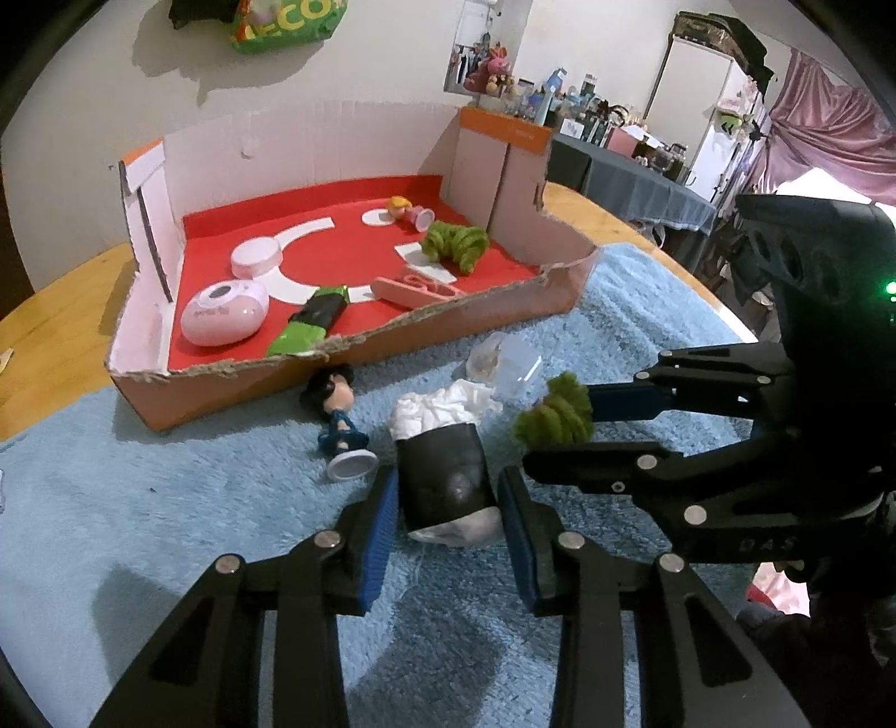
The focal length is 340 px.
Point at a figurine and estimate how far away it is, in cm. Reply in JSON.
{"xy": [328, 395], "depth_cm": 14.0}
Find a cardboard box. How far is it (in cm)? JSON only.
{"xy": [490, 160], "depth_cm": 25.0}
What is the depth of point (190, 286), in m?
0.189
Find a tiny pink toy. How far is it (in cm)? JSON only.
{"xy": [228, 312], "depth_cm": 14.3}
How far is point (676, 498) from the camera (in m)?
0.085
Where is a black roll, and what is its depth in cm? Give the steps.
Location: (443, 474)
Endpoints: (430, 430), (453, 520)
Apparent span = sqrt((453 - 430)^2 + (520 - 430)^2) = 93 px
Physical span ≈ 3.3 cm
Depth = focal length * physical span / apparent span = 340 * 3.3 / 93 = 12.1 cm
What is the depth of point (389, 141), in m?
0.254
